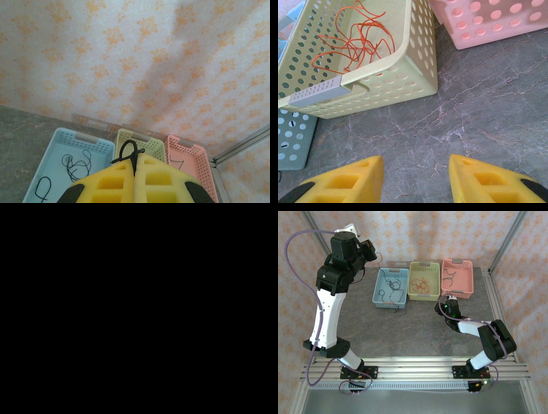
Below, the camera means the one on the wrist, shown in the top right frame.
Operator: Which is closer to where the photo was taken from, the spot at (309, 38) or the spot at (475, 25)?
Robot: spot at (475, 25)
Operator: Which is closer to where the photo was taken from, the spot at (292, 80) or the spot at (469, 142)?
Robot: spot at (469, 142)
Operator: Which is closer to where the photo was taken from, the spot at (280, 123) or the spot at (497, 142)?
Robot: spot at (497, 142)
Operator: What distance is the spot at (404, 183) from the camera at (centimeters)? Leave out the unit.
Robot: 16.2
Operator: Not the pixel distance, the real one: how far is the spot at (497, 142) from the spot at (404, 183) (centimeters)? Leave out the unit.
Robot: 9.6
